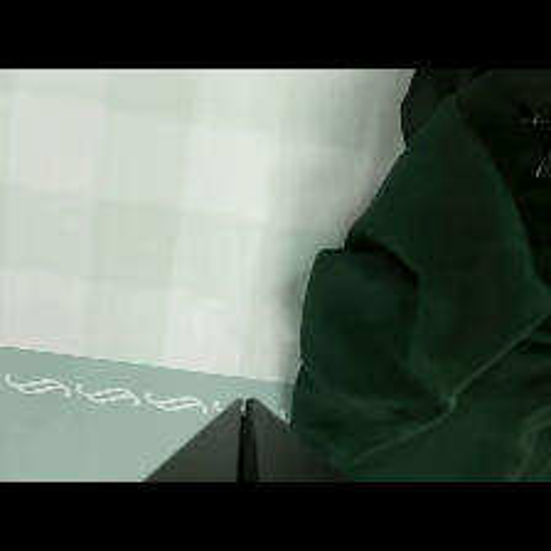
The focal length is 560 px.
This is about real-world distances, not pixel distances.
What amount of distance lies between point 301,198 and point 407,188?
2.57 inches

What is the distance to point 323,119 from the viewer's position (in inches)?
10.46

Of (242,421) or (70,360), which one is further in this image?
(70,360)

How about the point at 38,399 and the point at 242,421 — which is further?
the point at 38,399

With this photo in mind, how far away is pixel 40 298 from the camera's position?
0.924 feet

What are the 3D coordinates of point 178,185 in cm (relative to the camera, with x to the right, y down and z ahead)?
(-2.9, -5.8, 27.0)

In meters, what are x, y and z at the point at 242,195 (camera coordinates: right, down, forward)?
(0.001, -0.054, 0.274)

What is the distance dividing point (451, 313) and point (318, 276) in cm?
6.1

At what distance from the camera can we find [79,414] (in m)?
0.302

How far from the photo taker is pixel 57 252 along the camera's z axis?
27.6 cm

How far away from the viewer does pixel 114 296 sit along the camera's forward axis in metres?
0.284

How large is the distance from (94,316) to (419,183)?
167mm

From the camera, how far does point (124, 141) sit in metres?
0.263

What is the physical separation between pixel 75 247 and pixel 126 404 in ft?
0.289

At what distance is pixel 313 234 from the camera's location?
0.282 meters

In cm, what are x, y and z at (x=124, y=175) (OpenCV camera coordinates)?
(-5.4, -6.2, 26.7)

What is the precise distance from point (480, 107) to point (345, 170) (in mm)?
72

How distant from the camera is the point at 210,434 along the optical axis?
0.523ft

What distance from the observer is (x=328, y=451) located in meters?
0.271

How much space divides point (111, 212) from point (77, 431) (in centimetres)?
12.1
